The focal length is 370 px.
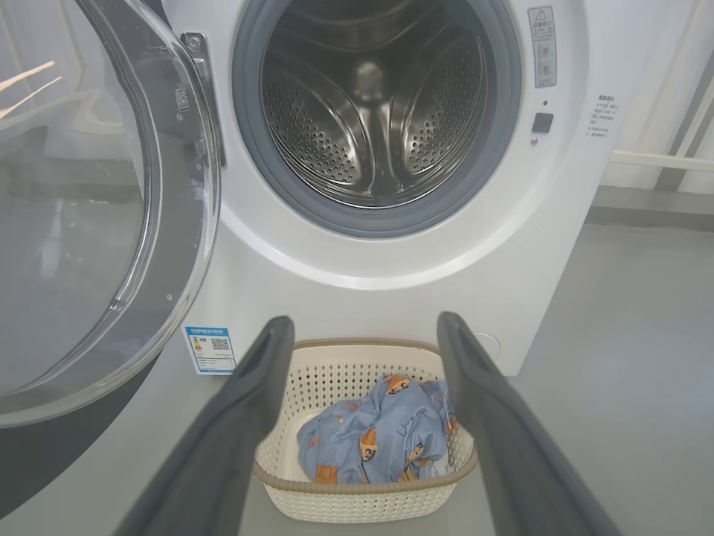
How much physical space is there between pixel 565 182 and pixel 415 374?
13.62 inches

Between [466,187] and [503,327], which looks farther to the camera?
[503,327]

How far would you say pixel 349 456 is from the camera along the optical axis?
1.576ft

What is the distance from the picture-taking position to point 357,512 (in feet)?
1.364

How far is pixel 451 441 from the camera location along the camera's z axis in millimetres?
469

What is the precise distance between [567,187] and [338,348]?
15.11 inches

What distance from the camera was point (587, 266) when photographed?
1020 millimetres

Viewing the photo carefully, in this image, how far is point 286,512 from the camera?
43.3 centimetres

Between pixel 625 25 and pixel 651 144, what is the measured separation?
1227 mm

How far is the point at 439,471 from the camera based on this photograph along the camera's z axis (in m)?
0.456

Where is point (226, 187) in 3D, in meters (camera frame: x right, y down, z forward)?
(-0.160, -0.098, 0.458)

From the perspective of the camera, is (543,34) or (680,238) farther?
(680,238)

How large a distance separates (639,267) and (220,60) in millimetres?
1184

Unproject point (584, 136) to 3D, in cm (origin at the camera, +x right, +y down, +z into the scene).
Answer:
(26.5, -15.3, 41.0)

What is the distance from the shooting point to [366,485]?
0.378 m

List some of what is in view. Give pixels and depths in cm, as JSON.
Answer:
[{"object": "basket", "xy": [346, 372], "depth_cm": 57.8}]

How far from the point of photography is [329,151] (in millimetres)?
607

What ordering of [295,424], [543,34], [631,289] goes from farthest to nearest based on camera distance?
1. [631,289]
2. [295,424]
3. [543,34]
